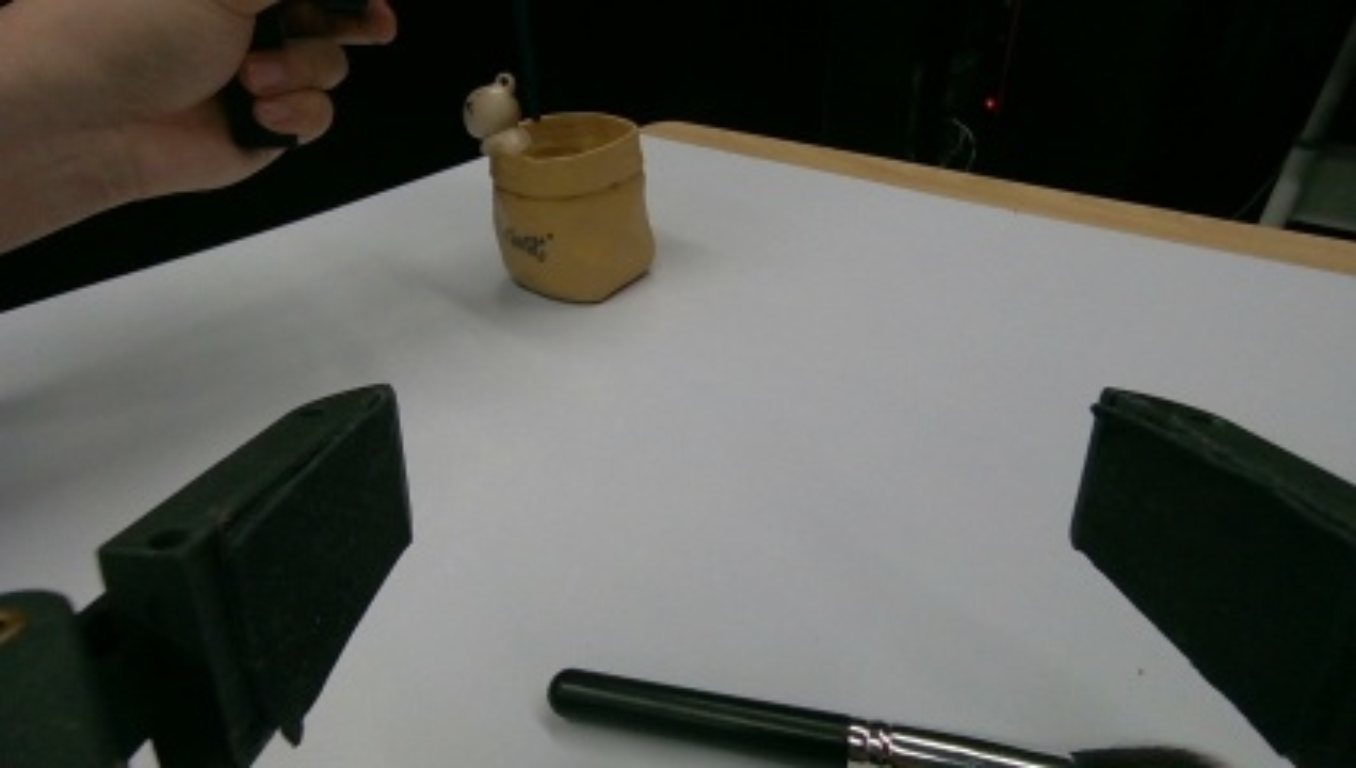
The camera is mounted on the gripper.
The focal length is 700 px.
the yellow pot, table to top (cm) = 7.3
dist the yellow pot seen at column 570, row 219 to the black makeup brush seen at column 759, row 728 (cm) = 24.3
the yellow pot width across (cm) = 7.9
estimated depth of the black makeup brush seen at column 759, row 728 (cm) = 15.7
